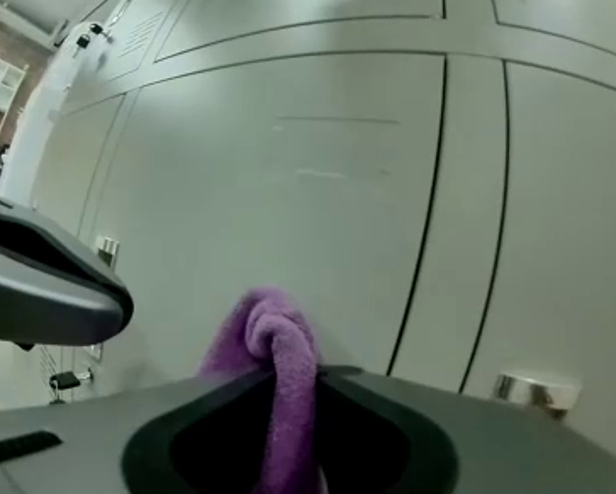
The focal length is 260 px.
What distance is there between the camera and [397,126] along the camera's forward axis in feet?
0.366

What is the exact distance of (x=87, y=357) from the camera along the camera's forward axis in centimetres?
17.9

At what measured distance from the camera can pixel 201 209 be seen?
14.6cm

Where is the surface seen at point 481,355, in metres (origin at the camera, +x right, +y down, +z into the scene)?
(0.070, 0.044, 0.089)

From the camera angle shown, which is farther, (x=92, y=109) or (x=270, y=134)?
(x=92, y=109)

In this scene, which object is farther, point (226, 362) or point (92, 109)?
point (92, 109)

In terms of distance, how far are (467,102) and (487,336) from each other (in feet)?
0.343

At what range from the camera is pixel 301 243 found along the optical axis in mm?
122

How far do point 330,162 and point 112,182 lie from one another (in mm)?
198

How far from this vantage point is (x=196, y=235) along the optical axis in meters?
0.145

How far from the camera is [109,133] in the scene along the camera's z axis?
0.680 feet

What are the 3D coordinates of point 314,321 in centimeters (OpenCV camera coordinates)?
(0.3, 3.4, 11.5)

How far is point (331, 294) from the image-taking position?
0.114 m

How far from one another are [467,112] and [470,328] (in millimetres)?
95

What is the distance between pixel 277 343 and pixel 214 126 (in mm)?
138

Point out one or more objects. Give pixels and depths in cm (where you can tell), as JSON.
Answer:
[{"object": "cloth", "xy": [267, 326], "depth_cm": 10.7}, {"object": "locker doors", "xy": [309, 179], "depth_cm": 12.4}, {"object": "small chrome latch", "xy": [533, 392]}]

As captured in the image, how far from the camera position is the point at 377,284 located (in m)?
0.108

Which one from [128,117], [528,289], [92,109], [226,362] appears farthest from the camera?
[92,109]
